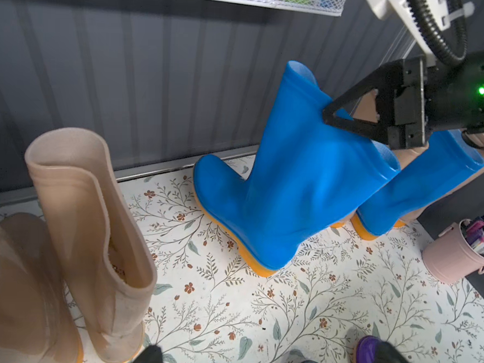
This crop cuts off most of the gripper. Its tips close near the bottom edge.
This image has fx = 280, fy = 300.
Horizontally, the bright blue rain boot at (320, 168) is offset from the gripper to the right.
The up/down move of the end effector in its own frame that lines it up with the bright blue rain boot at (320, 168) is 1 in down.
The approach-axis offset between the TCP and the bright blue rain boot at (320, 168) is 10 in.
